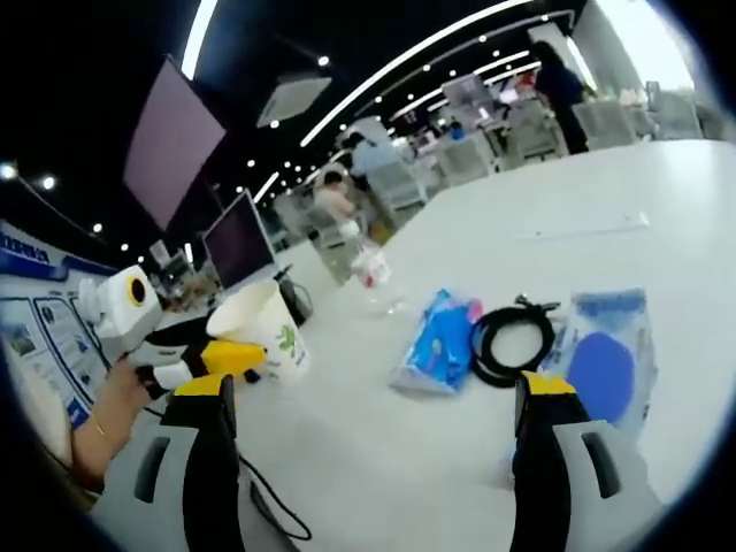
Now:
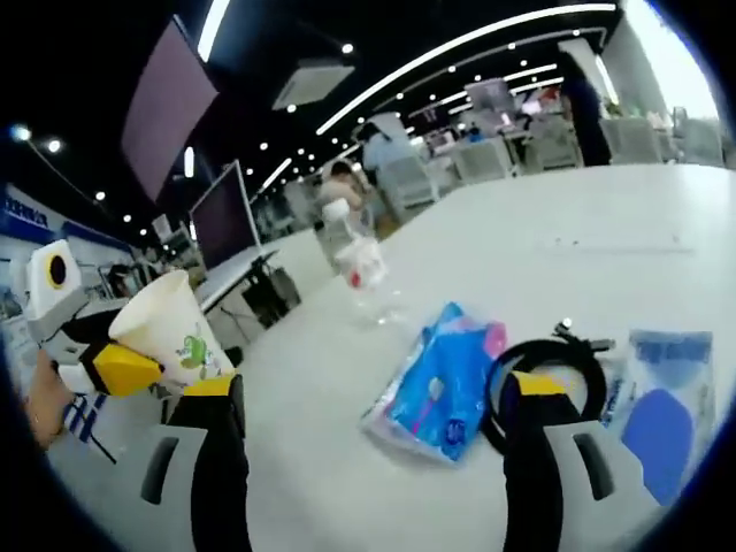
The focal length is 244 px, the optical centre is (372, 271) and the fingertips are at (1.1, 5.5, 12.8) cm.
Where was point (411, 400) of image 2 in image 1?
[422, 353]
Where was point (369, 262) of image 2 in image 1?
[377, 267]
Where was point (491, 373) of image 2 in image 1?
[472, 332]
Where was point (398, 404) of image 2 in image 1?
[414, 356]
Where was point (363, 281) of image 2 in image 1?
[376, 281]
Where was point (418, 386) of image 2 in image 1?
[425, 346]
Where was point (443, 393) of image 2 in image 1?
[442, 349]
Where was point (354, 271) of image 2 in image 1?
[368, 275]
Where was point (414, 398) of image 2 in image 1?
[424, 353]
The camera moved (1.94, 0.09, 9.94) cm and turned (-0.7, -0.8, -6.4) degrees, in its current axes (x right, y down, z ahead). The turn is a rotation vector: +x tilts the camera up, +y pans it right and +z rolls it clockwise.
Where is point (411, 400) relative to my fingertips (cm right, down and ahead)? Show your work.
In image 1: (422, 353)
Lens distortion: too large to triangulate
Depth by eye ≈ 15.5 cm
Right of the camera ≈ 2.8 cm
Down from the camera ≈ 9.2 cm
From the fingertips = (right, down, depth) - fingertips = (2.8, 9.2, 15.5) - (1.1, 5.5, 12.8) = (1.7, 3.7, 2.7) cm
Between the fingers? no
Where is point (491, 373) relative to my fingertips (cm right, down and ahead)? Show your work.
In image 1: (472, 332)
Lens distortion: too large to triangulate
Depth by eye ≈ 15.9 cm
Right of the camera ≈ 9.1 cm
Down from the camera ≈ 7.8 cm
From the fingertips = (right, down, depth) - fingertips = (9.1, 7.8, 15.9) - (1.1, 5.5, 12.8) = (8.0, 2.3, 3.1) cm
Between the fingers? no
